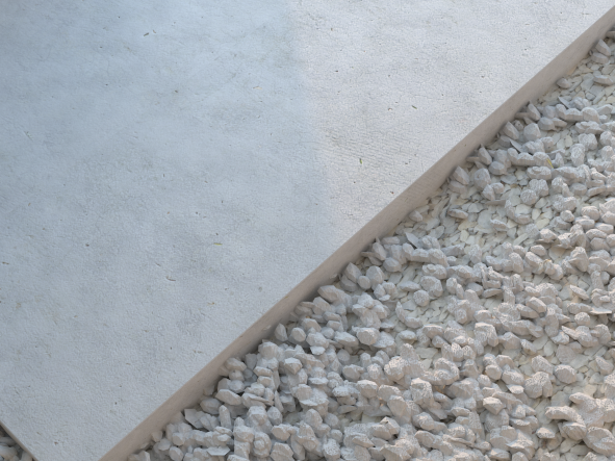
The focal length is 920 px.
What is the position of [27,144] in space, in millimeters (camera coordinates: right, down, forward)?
(-811, -251, 2659)

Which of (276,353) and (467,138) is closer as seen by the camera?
(276,353)

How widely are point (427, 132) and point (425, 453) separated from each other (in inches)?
36.4

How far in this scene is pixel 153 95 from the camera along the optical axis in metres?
2.75

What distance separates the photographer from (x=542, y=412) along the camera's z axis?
7.00 feet

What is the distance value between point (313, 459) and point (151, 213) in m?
0.81

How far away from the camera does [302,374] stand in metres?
2.16

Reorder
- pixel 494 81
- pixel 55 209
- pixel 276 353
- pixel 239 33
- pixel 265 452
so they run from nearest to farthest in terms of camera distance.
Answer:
pixel 265 452, pixel 276 353, pixel 55 209, pixel 494 81, pixel 239 33

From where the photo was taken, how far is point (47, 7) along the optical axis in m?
3.06

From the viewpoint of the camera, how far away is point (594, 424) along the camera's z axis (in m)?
2.10

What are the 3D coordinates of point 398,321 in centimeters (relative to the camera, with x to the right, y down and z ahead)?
(23, 23, 232)

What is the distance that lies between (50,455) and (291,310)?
0.70 metres

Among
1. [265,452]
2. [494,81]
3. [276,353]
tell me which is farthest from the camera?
[494,81]

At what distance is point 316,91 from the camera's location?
2709mm

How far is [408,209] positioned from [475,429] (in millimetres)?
678

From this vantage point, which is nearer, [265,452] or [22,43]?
[265,452]

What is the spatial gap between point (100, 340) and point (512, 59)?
1414 millimetres

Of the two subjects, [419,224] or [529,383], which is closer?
[529,383]

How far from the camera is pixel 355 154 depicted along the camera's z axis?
254 cm

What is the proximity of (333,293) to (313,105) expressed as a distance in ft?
2.04

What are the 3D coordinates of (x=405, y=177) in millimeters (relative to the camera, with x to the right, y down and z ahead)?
(254, -136, 2473)

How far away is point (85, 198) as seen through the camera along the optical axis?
98.7 inches

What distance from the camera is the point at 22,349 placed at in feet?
7.22
